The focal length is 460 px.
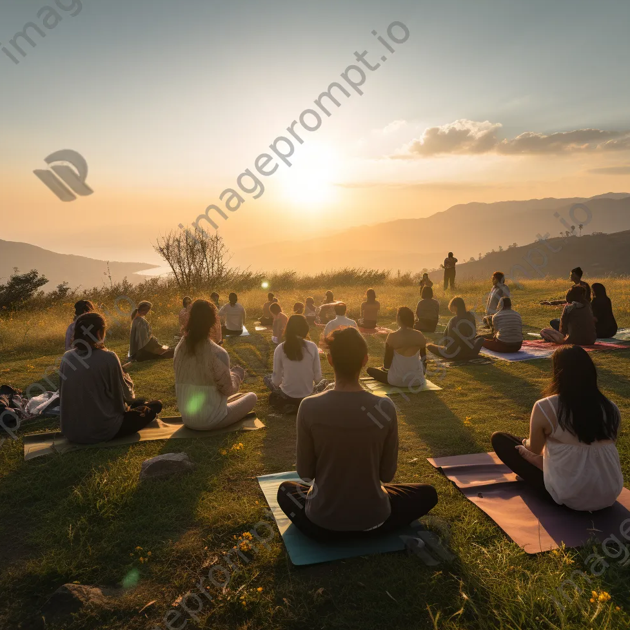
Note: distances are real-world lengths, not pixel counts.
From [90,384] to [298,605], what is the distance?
131 inches

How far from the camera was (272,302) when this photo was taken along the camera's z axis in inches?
537

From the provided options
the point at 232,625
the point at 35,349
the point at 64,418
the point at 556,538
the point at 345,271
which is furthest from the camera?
the point at 345,271

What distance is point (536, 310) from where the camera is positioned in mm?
15188

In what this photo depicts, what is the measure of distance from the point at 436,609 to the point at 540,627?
0.54 m

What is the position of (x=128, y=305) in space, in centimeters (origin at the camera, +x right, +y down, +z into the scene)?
(-736, -35, 1823)

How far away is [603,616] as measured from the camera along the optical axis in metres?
2.52

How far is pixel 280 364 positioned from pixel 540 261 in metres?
72.3

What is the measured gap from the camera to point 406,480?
4.36 meters

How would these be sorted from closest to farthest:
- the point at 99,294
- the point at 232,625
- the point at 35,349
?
the point at 232,625
the point at 35,349
the point at 99,294

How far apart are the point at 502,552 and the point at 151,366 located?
7698 mm

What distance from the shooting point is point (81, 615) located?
2.66m

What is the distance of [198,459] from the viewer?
4.85 meters

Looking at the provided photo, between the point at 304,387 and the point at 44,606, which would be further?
the point at 304,387

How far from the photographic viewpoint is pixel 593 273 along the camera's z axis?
7563 cm

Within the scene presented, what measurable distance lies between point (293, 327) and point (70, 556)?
3501 millimetres

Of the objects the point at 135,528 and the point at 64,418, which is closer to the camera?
the point at 135,528

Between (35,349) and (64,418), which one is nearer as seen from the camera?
(64,418)

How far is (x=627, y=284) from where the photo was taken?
19397 mm

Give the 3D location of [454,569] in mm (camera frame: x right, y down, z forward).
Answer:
(912, 1669, 3018)

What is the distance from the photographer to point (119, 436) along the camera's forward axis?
540 centimetres

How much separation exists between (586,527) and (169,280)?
71.0 ft

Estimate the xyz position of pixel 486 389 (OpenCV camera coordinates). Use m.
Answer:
(2.75, 1.19, 7.37)
